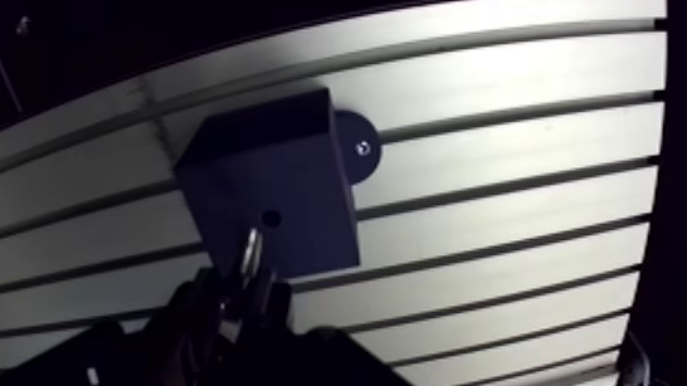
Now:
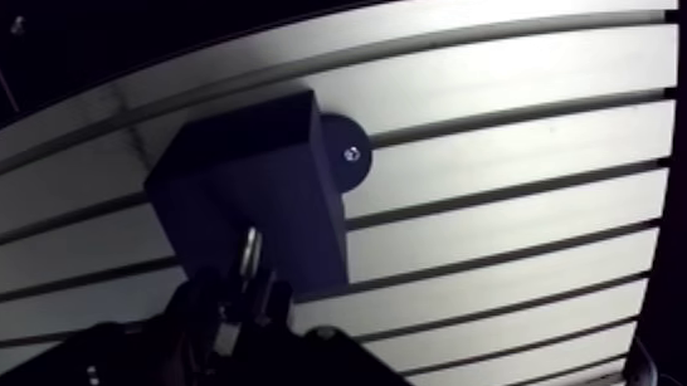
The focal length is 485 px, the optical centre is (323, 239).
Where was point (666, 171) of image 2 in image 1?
[655, 169]
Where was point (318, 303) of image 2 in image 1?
[327, 291]
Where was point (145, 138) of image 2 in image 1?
[169, 130]
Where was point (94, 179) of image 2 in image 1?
[118, 168]
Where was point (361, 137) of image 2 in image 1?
[371, 133]
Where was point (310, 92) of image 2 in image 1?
[325, 90]
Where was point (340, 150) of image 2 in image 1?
[351, 144]
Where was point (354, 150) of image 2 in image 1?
[364, 144]
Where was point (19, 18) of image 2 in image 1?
[24, 18]
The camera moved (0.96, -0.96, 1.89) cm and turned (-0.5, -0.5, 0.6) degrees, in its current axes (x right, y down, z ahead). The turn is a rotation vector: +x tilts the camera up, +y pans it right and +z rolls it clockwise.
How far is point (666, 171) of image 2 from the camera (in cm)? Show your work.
In image 1: (655, 169)
Lens distortion: too large to triangulate
Estimated depth ≈ 26.7 cm
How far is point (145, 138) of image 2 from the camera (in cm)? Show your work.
In image 1: (169, 130)
Lens distortion: too large to triangulate
Estimated depth ≈ 25.6 cm
